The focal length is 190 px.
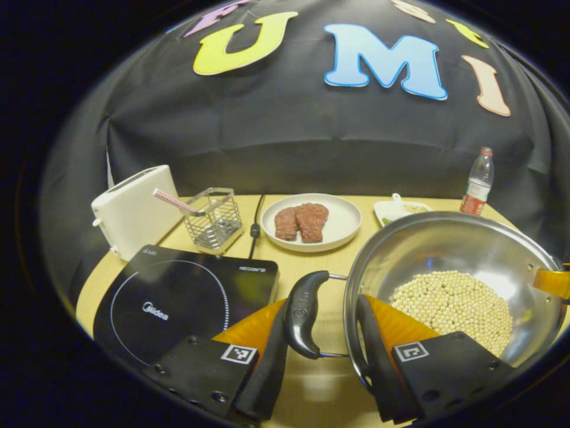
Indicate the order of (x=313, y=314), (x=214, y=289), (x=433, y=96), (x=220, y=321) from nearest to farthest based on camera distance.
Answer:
(x=313, y=314)
(x=220, y=321)
(x=214, y=289)
(x=433, y=96)

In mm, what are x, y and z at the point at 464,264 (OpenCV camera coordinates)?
(227, 76, 156)

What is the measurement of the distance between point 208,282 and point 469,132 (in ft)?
2.135

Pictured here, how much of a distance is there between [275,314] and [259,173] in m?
0.442

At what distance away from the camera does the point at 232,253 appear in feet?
1.037

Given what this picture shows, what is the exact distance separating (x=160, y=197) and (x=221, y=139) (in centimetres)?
29.7

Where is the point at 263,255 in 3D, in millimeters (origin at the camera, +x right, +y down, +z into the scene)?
(-36, 76, 300)

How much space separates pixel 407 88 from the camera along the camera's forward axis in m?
0.307

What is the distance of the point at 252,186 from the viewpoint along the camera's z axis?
1.720 ft

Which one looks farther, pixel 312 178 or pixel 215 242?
pixel 312 178

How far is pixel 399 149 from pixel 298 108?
27.8cm

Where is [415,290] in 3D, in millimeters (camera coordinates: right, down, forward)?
(140, 98, 158)

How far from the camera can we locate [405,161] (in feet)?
1.276

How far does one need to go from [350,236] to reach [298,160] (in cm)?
27.2

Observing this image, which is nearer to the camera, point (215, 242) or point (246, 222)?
point (215, 242)

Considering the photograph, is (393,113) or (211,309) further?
(393,113)

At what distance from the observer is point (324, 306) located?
19.9 centimetres

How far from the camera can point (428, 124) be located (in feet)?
1.058

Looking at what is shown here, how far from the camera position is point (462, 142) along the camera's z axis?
11.52 inches

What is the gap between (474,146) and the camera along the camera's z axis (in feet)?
0.913

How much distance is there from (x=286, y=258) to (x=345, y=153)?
321 mm

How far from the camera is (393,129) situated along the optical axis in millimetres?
366

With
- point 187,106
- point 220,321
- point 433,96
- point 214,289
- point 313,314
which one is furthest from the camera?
point 187,106
